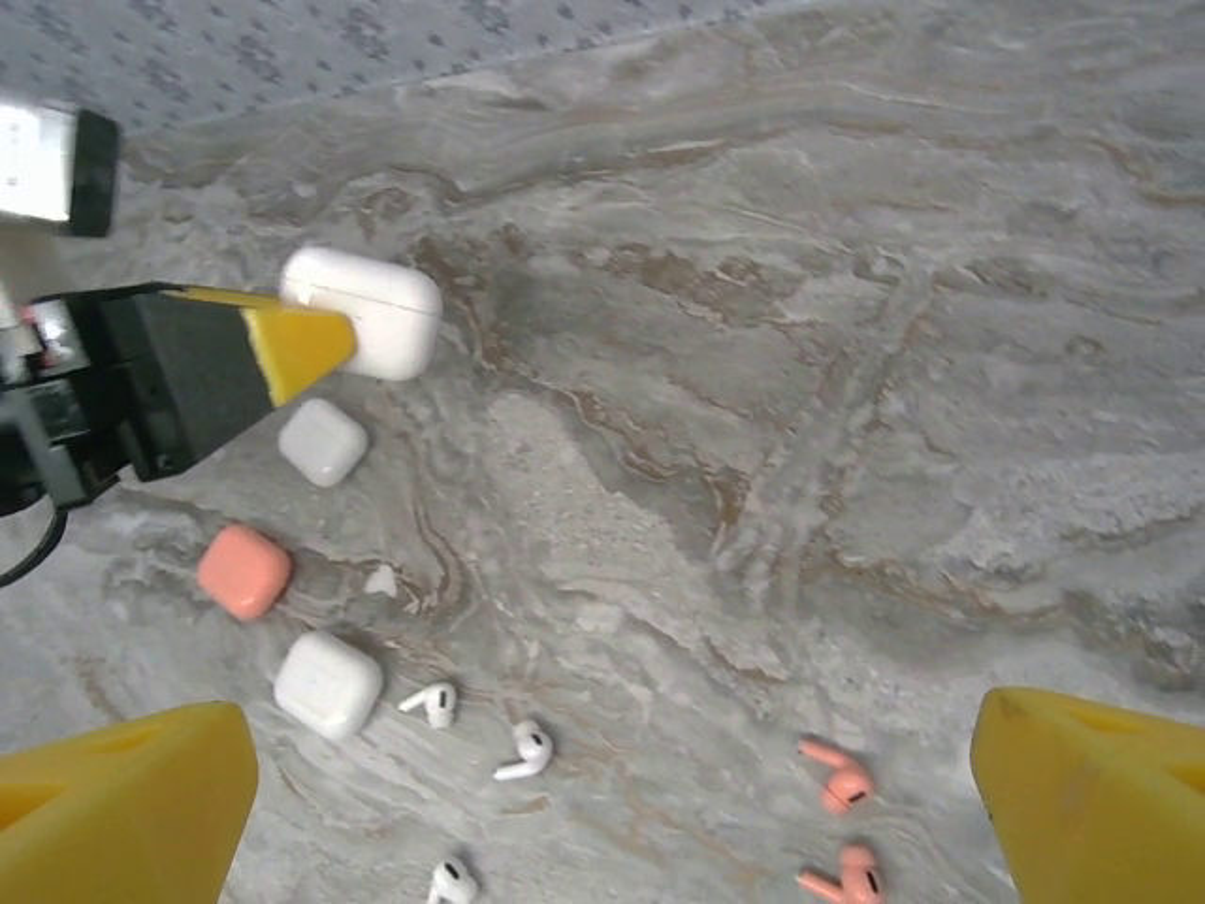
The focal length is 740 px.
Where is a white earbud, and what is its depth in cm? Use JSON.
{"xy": [533, 744], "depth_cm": 33.4}
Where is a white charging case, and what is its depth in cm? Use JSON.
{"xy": [390, 302], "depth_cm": 27.5}
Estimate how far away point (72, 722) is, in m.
0.45
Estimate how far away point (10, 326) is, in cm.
22.5
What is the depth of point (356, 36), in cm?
60.1
